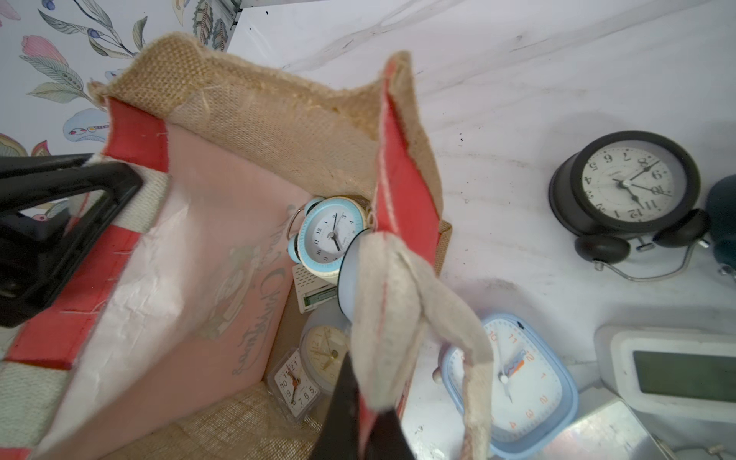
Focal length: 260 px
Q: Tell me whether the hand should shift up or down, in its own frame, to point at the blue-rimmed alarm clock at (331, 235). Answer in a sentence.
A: It's down in the gripper's frame.
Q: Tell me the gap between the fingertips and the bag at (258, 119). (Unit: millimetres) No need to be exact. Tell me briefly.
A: approx 120 millimeters
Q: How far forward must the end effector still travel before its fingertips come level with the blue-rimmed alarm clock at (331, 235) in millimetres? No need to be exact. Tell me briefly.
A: 144 millimeters from the fingertips.
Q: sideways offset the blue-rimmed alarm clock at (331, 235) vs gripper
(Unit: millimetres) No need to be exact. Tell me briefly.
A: Around 28 millimeters left.
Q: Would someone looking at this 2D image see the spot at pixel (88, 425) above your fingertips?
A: No.
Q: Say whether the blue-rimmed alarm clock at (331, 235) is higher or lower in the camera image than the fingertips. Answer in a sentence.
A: In the camera image, the blue-rimmed alarm clock at (331, 235) appears higher than the fingertips.
